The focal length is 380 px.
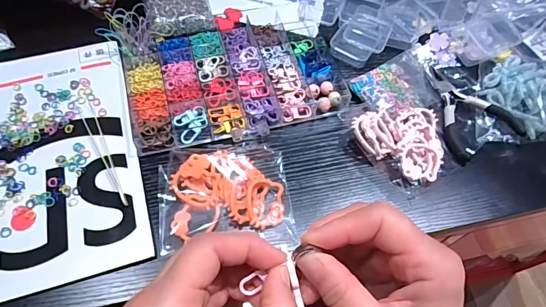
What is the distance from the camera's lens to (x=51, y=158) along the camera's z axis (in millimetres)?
340

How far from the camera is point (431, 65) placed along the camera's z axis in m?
0.416

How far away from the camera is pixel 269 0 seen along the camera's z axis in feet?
1.502

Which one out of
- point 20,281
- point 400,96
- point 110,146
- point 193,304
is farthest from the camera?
point 400,96

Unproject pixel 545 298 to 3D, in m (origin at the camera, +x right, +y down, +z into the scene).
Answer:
(0.732, 0.388, 1.022)

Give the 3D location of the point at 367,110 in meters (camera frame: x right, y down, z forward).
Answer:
(0.094, -0.042, 0.378)

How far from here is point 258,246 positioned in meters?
0.213

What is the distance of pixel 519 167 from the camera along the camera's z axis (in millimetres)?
380

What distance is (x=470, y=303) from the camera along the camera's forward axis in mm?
1035

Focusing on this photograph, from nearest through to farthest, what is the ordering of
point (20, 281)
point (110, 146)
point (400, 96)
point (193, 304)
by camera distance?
1. point (193, 304)
2. point (20, 281)
3. point (110, 146)
4. point (400, 96)

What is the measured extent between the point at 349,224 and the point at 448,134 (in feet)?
0.681

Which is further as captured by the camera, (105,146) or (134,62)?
(134,62)

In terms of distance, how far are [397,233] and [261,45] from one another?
0.272 meters

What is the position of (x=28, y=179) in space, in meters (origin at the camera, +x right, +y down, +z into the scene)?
(-0.211, 0.022, 0.329)

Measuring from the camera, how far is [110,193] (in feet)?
1.065

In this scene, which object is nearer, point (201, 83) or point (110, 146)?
point (110, 146)

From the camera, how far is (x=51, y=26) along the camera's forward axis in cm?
41.2

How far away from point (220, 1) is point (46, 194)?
0.280 metres

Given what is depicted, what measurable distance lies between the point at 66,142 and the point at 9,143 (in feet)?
0.160

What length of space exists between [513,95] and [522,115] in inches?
0.91

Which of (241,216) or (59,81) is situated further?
(59,81)

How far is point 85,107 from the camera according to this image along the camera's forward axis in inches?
14.51

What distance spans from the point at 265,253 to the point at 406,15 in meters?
0.351
